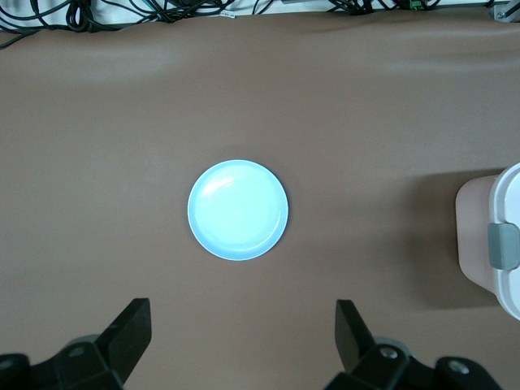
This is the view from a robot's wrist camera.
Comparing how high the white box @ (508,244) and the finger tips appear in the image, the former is higher.
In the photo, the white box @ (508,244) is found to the right of the gripper.
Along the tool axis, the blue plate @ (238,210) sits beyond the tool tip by 43.0 centimetres.
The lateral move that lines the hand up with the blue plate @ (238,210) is 3.6 centimetres left.
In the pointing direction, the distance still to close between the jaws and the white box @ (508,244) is 26.7 centimetres.
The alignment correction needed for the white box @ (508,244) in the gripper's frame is 35.0 centimetres right and 2.4 centimetres down.
